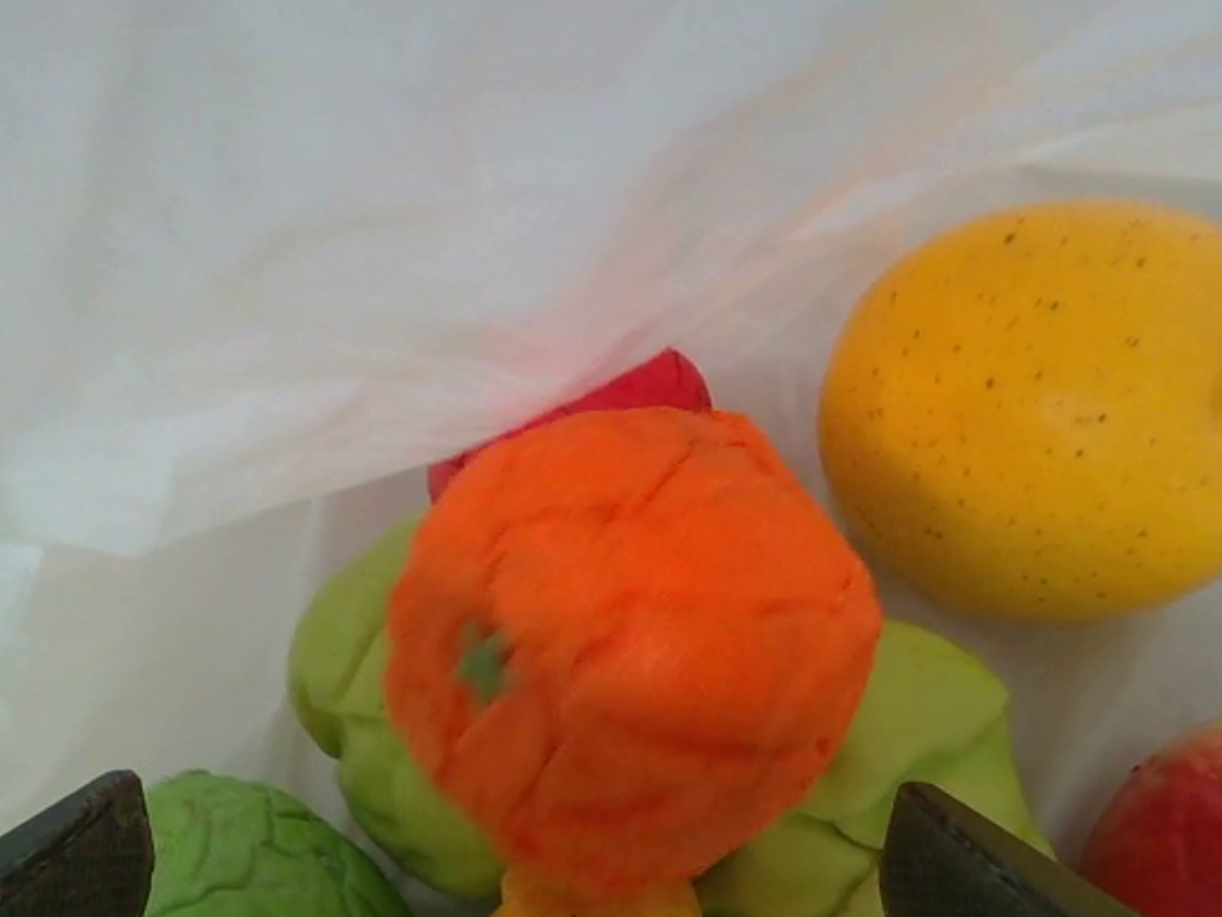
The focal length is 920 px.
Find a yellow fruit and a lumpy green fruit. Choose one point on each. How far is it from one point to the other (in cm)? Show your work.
Yellow fruit: at (1041, 407), depth ≈ 14.3 cm
Lumpy green fruit: at (871, 768), depth ≈ 13.2 cm
Gap across the image ≈ 6.2 cm
Depth gap = 14.3 − 13.2 = 1.1 cm
Straight-line distance = √(gap across the image² + depth gap²) = √(6.2² + 1.1²) = 6.3 cm
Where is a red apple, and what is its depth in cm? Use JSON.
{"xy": [1197, 850], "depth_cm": 13.5}
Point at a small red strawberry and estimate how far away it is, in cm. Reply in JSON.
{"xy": [633, 388], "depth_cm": 18.5}
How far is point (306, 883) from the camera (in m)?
0.149
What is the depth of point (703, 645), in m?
0.094
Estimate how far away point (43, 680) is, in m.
0.251
